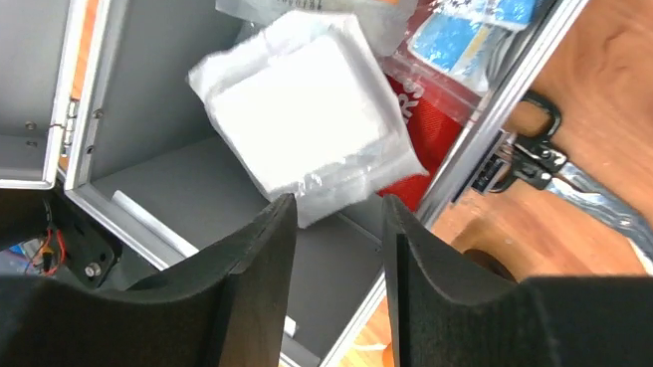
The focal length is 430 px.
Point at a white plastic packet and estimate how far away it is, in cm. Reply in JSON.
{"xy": [293, 91], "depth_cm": 21.6}
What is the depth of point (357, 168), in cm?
23.2
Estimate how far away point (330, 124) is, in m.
0.220
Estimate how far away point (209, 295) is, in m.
0.064
